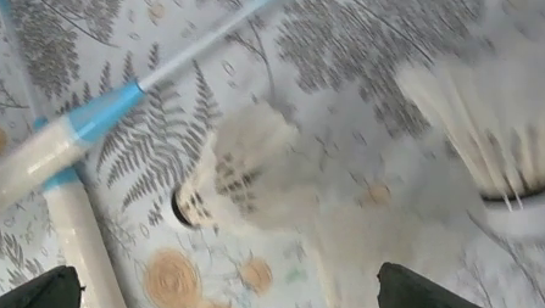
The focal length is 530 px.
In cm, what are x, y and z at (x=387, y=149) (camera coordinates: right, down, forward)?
(5.3, -0.2, 25.6)

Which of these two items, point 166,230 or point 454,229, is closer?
point 454,229

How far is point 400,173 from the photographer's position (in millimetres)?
253

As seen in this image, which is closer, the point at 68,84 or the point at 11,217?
the point at 68,84

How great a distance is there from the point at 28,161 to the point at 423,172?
0.693 ft

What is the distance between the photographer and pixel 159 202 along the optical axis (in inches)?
12.14

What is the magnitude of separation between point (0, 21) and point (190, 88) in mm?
166

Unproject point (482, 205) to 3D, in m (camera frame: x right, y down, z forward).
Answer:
(0.092, 0.023, 0.239)

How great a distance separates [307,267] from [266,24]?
127 mm

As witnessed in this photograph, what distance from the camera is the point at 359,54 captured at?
0.859 ft

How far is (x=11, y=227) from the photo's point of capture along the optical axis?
0.361m

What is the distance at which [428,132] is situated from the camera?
24.8 centimetres

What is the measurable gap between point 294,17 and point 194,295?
0.162 metres

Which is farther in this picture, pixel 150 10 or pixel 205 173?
pixel 150 10

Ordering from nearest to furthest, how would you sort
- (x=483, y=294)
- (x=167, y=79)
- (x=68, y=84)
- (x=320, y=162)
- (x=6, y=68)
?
(x=483, y=294) < (x=320, y=162) < (x=167, y=79) < (x=68, y=84) < (x=6, y=68)

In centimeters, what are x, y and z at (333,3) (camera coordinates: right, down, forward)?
(2.9, -7.2, 26.7)

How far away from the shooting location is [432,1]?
249 millimetres

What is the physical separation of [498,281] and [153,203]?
18.9cm

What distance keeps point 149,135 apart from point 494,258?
0.641 feet

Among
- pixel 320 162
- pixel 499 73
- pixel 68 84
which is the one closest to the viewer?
pixel 499 73

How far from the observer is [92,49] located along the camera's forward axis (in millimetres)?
329

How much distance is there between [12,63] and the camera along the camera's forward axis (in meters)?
0.358

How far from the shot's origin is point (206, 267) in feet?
0.969
